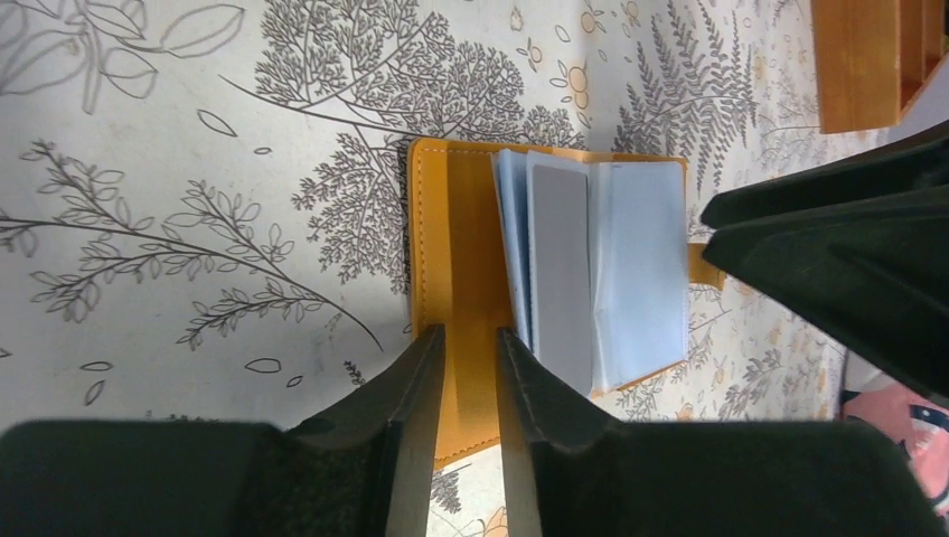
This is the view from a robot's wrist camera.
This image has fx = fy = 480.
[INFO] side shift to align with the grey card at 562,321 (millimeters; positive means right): +33
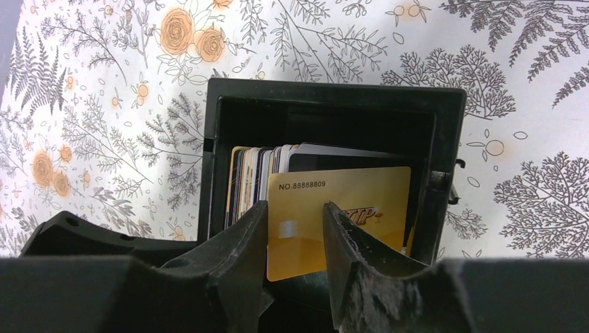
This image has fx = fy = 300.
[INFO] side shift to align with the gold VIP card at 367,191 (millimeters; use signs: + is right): +36
